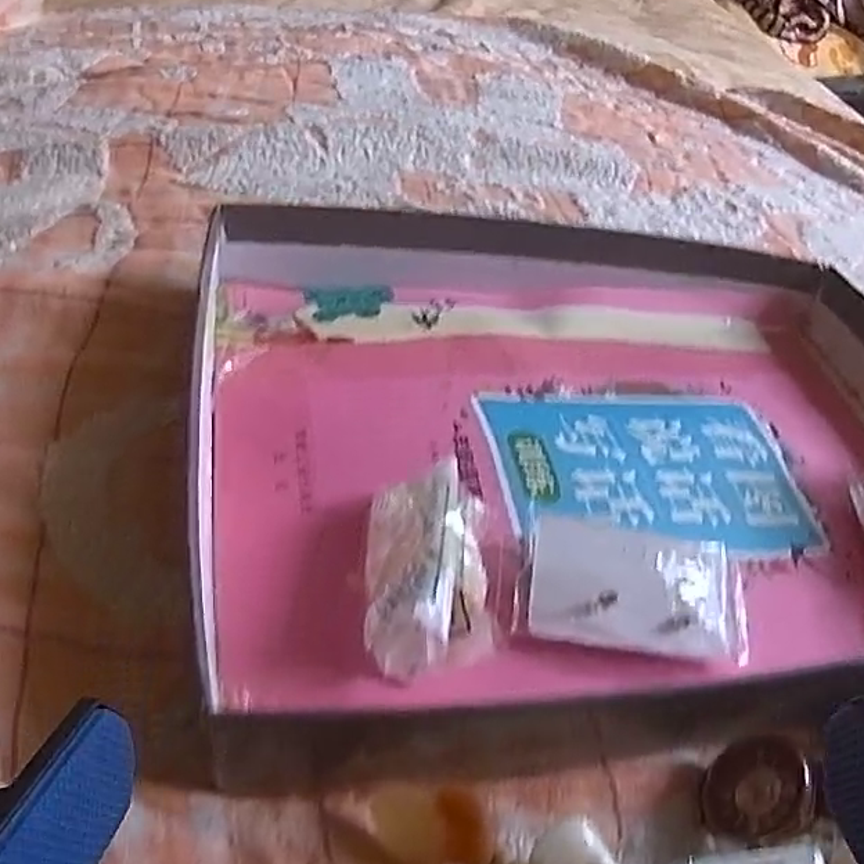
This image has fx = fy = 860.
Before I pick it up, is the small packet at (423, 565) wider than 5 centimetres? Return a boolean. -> False
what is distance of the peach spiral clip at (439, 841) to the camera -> Somewhere near 18.4 centimetres.
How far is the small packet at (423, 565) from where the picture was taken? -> About 22.0 centimetres from the camera.
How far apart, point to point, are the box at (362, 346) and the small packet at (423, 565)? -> I get 13.2 centimetres.
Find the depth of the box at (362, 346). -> 32.6 centimetres from the camera.
